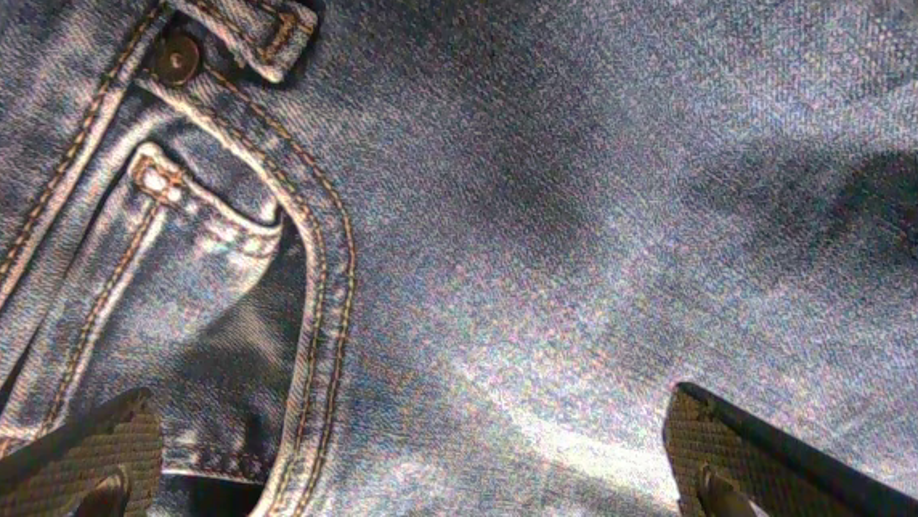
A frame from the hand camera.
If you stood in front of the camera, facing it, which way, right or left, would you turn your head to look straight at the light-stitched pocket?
right
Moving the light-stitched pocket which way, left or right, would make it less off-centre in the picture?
right
